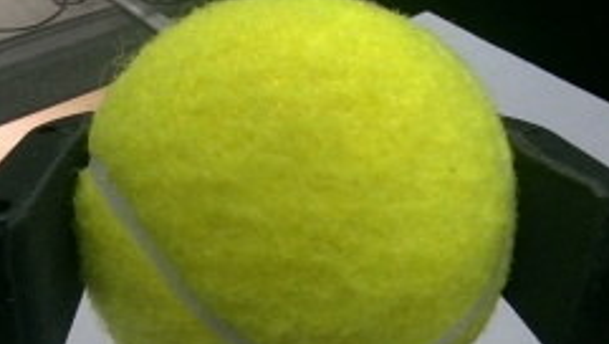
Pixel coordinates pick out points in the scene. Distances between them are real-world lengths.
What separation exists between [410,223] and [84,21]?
6.796 feet

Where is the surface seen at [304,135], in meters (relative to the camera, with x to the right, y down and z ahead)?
(0.000, -0.005, 0.072)

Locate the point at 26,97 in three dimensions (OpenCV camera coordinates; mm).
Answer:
(-813, -220, 1537)

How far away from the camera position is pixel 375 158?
0.241 ft

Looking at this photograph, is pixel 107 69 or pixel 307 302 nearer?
pixel 307 302

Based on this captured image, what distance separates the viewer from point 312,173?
7.1cm

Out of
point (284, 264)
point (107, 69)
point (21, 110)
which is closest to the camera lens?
point (284, 264)

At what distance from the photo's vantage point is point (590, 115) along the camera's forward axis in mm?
535

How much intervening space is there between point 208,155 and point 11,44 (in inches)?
77.42

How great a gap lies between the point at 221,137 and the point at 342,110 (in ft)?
0.053

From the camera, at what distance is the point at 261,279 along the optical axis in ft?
0.235

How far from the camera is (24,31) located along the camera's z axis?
70.87 inches

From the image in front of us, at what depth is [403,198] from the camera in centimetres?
7.4

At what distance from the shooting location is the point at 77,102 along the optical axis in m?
0.474

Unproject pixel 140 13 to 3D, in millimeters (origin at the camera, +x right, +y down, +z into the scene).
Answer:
(-589, -565, 1934)

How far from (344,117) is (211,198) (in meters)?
0.021

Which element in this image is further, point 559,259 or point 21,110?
point 21,110

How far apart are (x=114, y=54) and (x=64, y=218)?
183.1 cm

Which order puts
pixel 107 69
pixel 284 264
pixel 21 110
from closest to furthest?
pixel 284 264, pixel 21 110, pixel 107 69

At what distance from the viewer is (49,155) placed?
0.281ft

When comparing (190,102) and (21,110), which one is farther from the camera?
(21,110)

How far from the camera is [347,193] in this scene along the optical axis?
7.2 cm

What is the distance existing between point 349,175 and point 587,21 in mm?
1207
